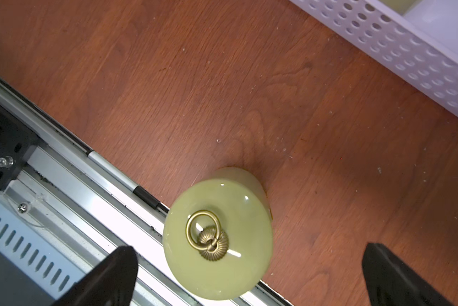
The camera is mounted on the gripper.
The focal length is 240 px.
Is the yellow-green tea canister @ (217,235) positioned less than 30 millimeters from the arm's fingertips?
nope
Guess how far the basket @ (364,25) is from the lens.
211 millimeters
Do I correct left or right to get aligned with the basket @ (364,25)?
right
